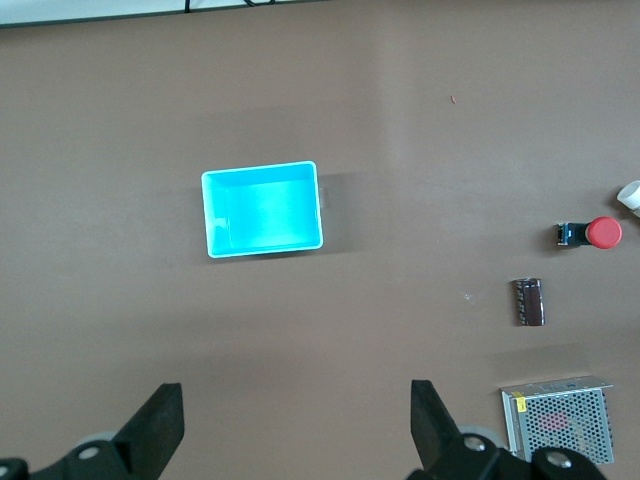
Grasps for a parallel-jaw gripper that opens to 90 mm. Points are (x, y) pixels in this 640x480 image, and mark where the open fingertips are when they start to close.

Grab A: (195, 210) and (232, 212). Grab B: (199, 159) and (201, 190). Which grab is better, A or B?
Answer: A

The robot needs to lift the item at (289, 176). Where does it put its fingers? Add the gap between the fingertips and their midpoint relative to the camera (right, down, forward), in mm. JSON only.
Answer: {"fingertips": [[245, 163], [246, 185]], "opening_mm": 30, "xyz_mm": [-105, -94, 524]}

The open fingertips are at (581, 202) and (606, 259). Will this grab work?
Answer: Yes

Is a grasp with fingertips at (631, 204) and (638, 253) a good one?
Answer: No

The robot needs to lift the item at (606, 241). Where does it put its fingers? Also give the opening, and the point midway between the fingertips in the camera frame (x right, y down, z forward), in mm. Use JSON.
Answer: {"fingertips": [[589, 210], [589, 255]], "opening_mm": 58, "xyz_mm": [337, -14, 486]}

